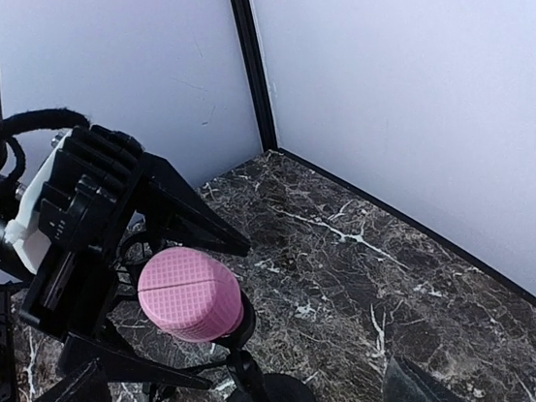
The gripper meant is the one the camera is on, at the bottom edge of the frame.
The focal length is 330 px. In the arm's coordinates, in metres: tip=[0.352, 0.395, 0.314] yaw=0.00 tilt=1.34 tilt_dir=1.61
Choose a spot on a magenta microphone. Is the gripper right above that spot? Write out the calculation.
Magenta microphone: at (191, 296)
Where the gripper would land: below the image
Gap right in the image ≈ -0.025 m
Gap up in the image ≈ 0.043 m
Image right, in the arm's axes = (cos(yaw), sin(yaw)) = (cos(0.00), sin(0.00)) = (1.000, 0.000)
Image up, in the arm's axes = (-sin(yaw), cos(yaw)) = (0.000, 1.000)
Move = gap right * image right + gap up * image up = -0.025 * (1.000, 0.000) + 0.043 * (0.000, 1.000) = (-0.025, 0.043) m
Goal = tip + move = (0.352, 0.395) + (-0.025, 0.043) = (0.327, 0.438) m
Length of the move = sqrt((-0.025)^2 + 0.043^2) = 0.050 m
Lined up (within 0.02 m)? 0.050 >= 0.02, so no
